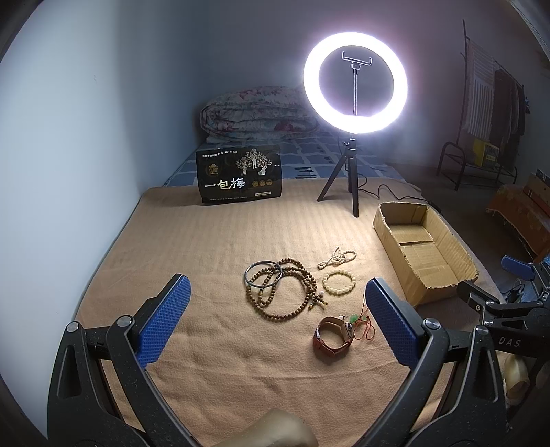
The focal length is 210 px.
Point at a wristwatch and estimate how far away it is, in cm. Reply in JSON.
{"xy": [346, 328], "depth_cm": 27.9}
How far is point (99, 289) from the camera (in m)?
0.321
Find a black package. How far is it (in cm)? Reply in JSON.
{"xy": [230, 174], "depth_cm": 57.1}
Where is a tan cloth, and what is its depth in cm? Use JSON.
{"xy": [228, 365], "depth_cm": 24.4}
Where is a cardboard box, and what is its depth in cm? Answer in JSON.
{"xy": [428, 258], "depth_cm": 39.0}
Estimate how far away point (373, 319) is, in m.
0.296
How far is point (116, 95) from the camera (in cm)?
40.8
